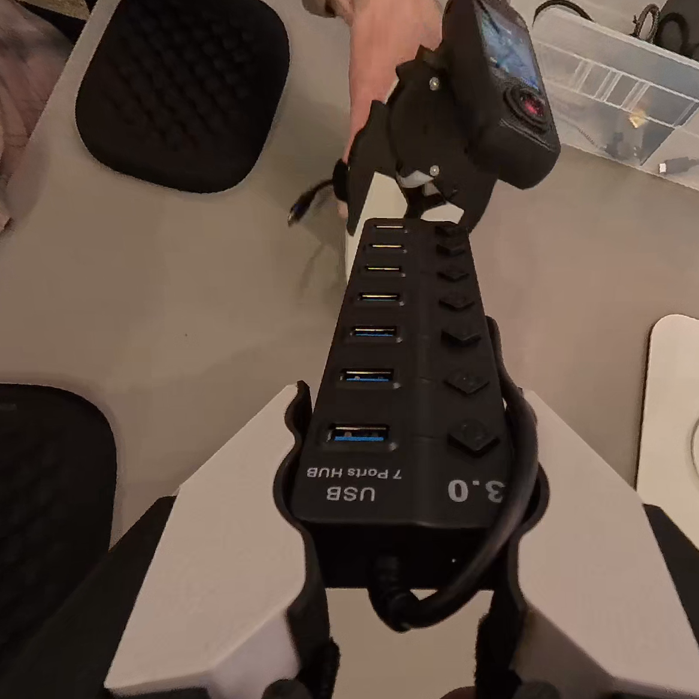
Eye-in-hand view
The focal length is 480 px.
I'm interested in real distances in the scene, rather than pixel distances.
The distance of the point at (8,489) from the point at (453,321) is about 0.288 m.
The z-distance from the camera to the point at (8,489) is 0.295 m.
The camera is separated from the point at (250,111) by 0.420 m.
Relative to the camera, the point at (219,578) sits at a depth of 0.073 m.
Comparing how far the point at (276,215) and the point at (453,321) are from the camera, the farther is the point at (276,215).
